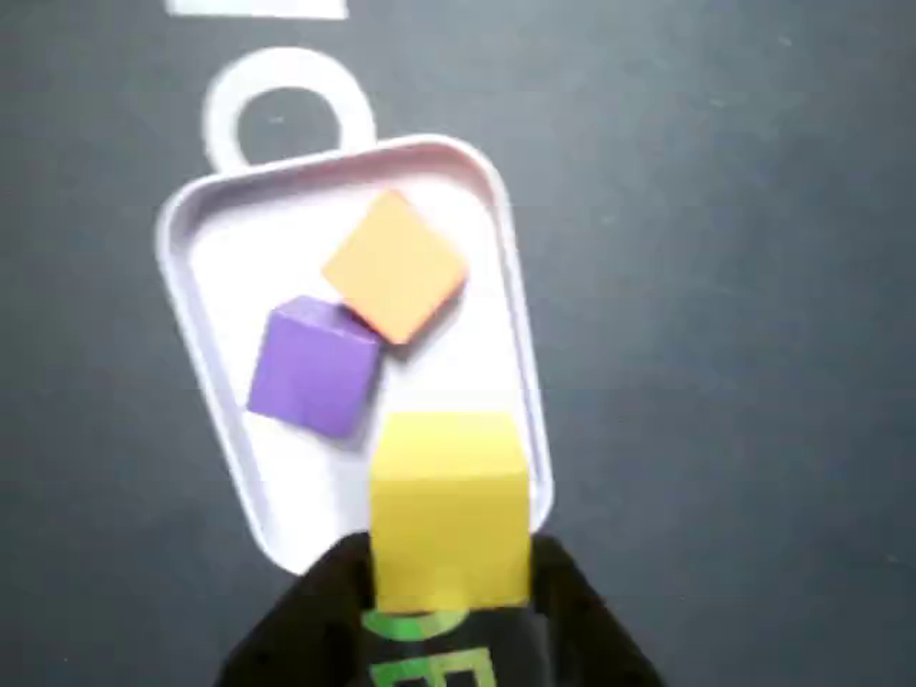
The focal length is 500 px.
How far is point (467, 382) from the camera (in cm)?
14.2
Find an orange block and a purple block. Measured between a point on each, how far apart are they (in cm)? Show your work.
Orange block: pixel (397, 268), depth ≈ 11.5 cm
Purple block: pixel (312, 364), depth ≈ 11.7 cm
Gap in the image plane ≈ 3.0 cm
Depth gap = 11.7 - 11.5 = 0.2 cm
Total distance = sqrt(gap in the image plane^2 + depth gap^2) = sqrt(3.0^2 + 0.2^2) = 3.0 cm
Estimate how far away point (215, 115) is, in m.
0.127
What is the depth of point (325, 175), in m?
0.130
